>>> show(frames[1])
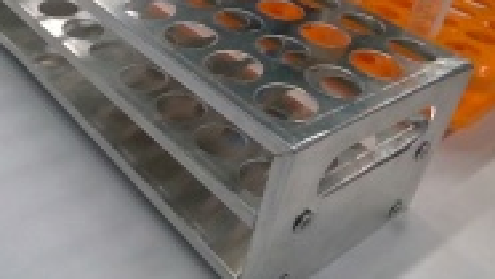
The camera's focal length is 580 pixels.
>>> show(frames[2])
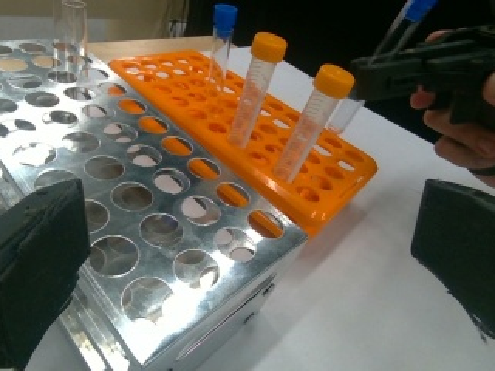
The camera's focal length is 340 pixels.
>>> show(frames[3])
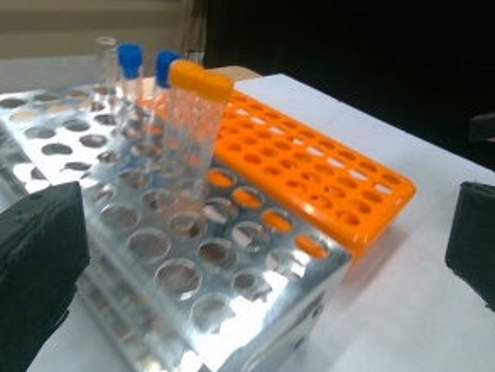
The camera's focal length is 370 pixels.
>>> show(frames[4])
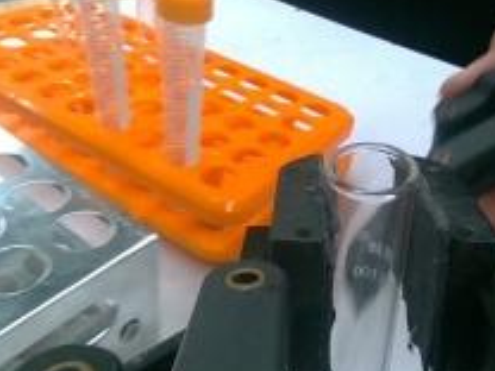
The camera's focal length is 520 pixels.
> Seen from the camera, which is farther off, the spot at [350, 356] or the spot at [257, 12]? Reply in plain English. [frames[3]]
The more distant is the spot at [257, 12].
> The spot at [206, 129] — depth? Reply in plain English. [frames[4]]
27.4 cm.
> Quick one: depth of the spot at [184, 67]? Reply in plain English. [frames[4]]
The camera is 21.4 cm from the spot at [184, 67].
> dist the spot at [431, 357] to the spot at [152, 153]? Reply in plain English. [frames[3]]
~22.4 cm
